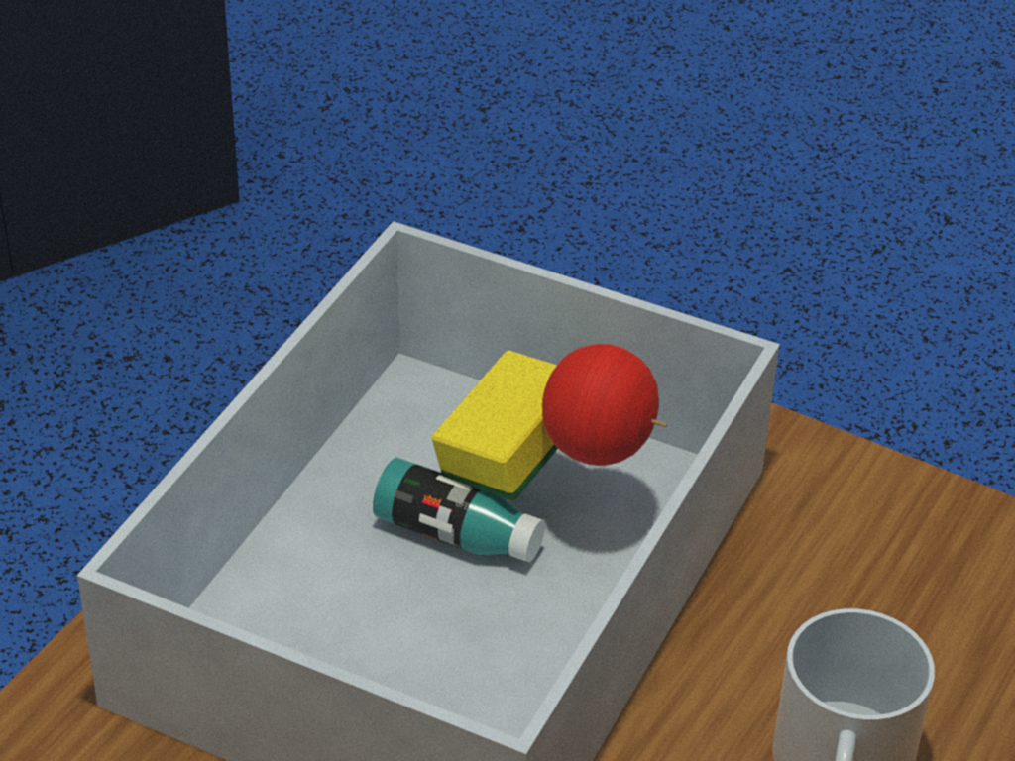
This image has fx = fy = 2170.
What distance separates the sponge located at (499, 429) from the camera?
~145 centimetres.
Which one is closer to the lens, the point at (775, 385) or the point at (254, 437), in this image?
The point at (254, 437).
At what distance from the camera does the bottle located at (454, 512) appear?
~147 centimetres.
Any idea how far the sponge located at (499, 429) is from the bottle located at (454, 512)?
~7 centimetres.
Find the depth of the point at (86, 718).
~138 centimetres.
Depth ordering question: the point at (298, 415) in front of the point at (679, 132) relative to the camera?
Yes.
depth of the point at (666, 356)
~153 centimetres.
how far away is the point at (688, 443) from the camera in this shot
~157 centimetres.
